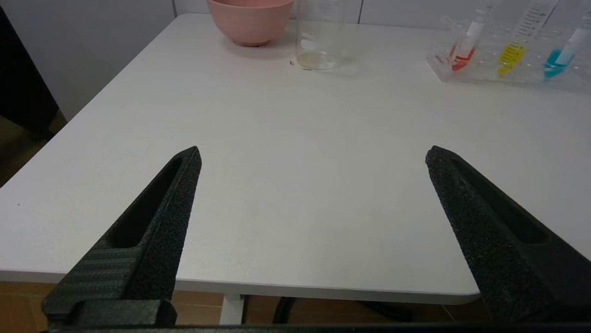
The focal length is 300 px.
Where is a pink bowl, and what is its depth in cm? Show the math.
Pixel: (251, 21)
Endpoints: (214, 23), (287, 23)
Span in pixels = 287 − 214 = 73 px
Actual span ≈ 12.0 cm
Depth = focal length × actual span ÷ span in pixels = 300 × 12.0 ÷ 73 = 49.3 cm
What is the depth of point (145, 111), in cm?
36.3
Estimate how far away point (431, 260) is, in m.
0.240
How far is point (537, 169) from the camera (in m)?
0.322
